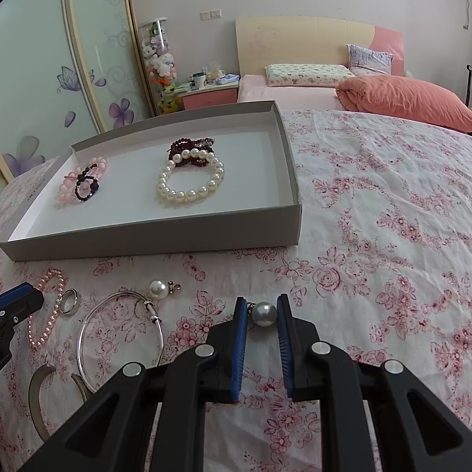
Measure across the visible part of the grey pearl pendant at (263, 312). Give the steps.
True size ≈ 1.3 cm
Opposite edges: (263, 301), (263, 326)
Apparent size = 326 - 301 = 25 px
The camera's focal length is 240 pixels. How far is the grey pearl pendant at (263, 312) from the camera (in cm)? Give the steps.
Depth = focal length × true size / apparent size = 240 × 1.3 / 25 = 12.5 cm
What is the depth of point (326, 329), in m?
0.12
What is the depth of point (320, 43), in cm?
142.1
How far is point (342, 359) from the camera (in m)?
0.07
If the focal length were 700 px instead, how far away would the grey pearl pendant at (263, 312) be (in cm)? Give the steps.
Depth = focal length × true size / apparent size = 700 × 1.3 / 25 = 36.4 cm
